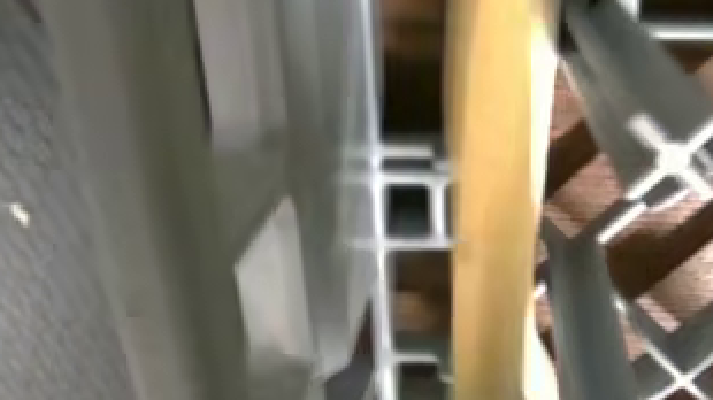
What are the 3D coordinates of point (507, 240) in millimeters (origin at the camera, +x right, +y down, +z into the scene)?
(16, 4, 77)

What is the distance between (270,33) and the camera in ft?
0.325

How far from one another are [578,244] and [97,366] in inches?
5.24

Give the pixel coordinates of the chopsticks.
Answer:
(495, 148)

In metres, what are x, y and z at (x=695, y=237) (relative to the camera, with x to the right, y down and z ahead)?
(0.081, 0.009, 0.169)

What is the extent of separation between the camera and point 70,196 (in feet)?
0.633

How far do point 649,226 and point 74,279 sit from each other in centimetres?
14.5

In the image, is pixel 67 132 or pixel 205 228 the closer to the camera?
pixel 205 228

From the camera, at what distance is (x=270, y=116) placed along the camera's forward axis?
4.05 inches

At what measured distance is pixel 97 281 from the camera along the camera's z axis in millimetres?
203

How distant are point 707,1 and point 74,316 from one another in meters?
0.173

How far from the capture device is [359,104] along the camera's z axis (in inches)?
5.97

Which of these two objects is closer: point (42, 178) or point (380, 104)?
point (380, 104)

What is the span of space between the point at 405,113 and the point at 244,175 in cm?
7.1

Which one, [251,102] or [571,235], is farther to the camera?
[571,235]

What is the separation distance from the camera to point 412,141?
6.33 inches

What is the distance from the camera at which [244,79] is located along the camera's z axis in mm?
100

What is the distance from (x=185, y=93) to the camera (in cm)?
7.4
